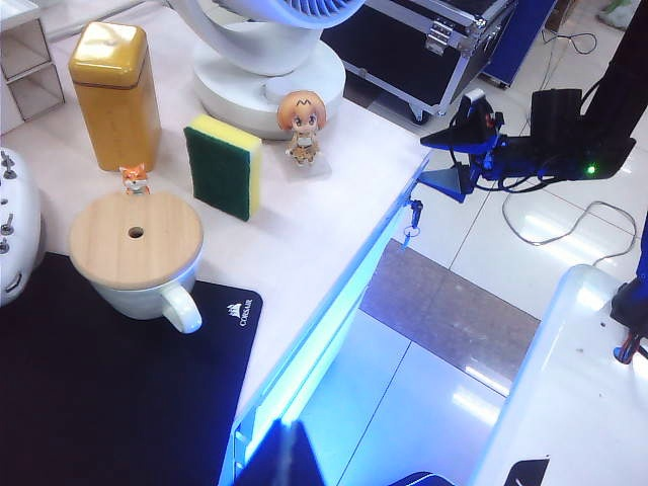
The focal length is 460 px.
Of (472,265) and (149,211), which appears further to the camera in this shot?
(472,265)

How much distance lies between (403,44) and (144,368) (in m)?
1.573

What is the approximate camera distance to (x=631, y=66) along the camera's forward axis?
1.598 feet

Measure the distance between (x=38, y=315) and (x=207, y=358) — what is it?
15.5 cm

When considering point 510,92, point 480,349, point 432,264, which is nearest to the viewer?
point 480,349

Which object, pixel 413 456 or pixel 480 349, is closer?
pixel 413 456

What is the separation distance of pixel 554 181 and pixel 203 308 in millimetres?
487

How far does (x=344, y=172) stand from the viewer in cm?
59.6

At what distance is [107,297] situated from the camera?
1.275 ft

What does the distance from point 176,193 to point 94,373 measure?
0.219m

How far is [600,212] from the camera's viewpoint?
1.723 m

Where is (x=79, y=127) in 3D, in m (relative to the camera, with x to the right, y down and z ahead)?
(-0.313, -0.145, 0.572)

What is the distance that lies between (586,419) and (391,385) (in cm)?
78.1

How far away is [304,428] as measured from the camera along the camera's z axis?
1.116m

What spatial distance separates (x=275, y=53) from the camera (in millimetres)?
591

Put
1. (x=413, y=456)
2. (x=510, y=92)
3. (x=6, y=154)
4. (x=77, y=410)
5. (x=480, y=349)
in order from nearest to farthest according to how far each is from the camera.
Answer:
1. (x=77, y=410)
2. (x=6, y=154)
3. (x=413, y=456)
4. (x=480, y=349)
5. (x=510, y=92)

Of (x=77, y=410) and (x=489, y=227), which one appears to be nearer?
(x=77, y=410)

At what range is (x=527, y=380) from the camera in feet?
1.537

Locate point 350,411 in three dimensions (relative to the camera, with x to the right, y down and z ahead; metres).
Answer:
(0.045, 0.418, 1.149)

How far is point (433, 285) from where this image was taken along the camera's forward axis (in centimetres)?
140.1

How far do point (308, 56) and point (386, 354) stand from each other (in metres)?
0.852

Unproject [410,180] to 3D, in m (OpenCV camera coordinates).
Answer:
(0.103, -0.084, 0.608)

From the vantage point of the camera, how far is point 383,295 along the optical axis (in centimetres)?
134.9
